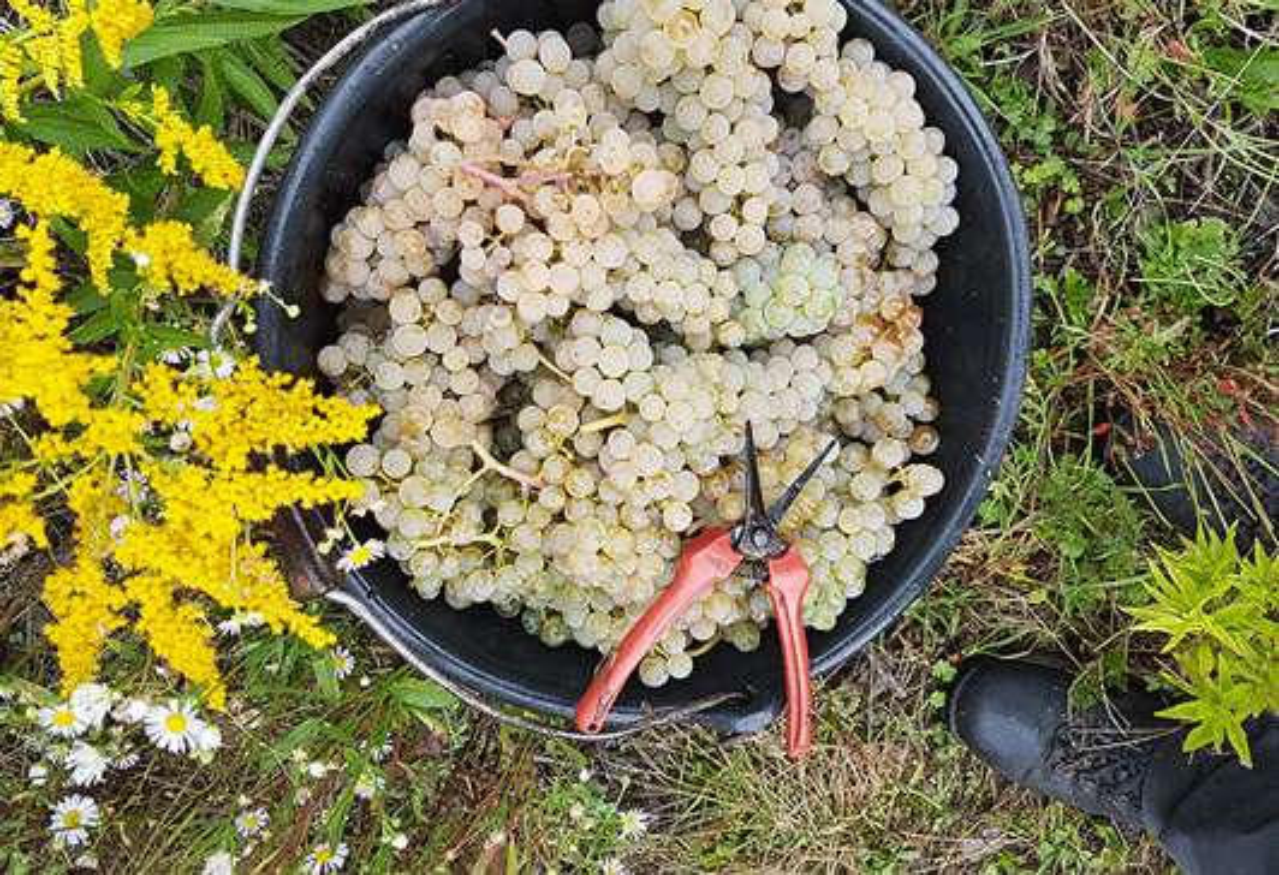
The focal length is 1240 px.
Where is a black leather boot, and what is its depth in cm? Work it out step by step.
Pixel: (1059, 734)
Edges: (950, 693), (1145, 770)
Size in pixels = sqrt((1145 - 950)**2 + (770 - 693)**2) = 210 px
True size ~ 15.1 cm
Depth = focal length * true size / size in pixels = 1240 * 15.1 / 210 = 89.2 cm
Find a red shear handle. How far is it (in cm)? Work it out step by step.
Pixel: (657, 621)
Edges: (578, 727), (727, 532)
Size in pixels = sqrt((727 - 578)**2 + (727 - 532)**2) = 245 px
True size ~ 12.3 cm
Depth = focal length * true size / size in pixels = 1240 * 12.3 / 245 = 62.3 cm
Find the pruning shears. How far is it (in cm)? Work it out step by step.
Pixel: (708, 573)
Edges: (592, 734), (837, 441)
Size in pixels = sqrt((837 - 592)**2 + (734 - 441)**2) = 382 px
True size ~ 19.3 cm
Depth = focal length * true size / size in pixels = 1240 * 19.3 / 382 = 62.6 cm
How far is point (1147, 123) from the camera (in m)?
0.86
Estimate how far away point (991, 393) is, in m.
0.67
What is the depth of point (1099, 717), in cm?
90.7
